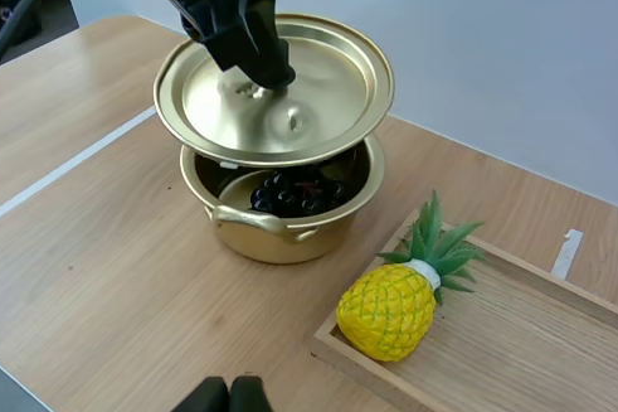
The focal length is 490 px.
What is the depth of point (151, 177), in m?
0.48
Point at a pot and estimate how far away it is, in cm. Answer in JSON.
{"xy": [203, 175], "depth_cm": 40.4}
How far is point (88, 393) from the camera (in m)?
0.34
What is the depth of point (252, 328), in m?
0.38
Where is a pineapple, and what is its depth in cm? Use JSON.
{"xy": [385, 314], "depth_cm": 31.0}
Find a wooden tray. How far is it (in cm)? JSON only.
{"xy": [548, 381], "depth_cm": 34.3}
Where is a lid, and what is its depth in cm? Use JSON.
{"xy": [234, 121], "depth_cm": 33.8}
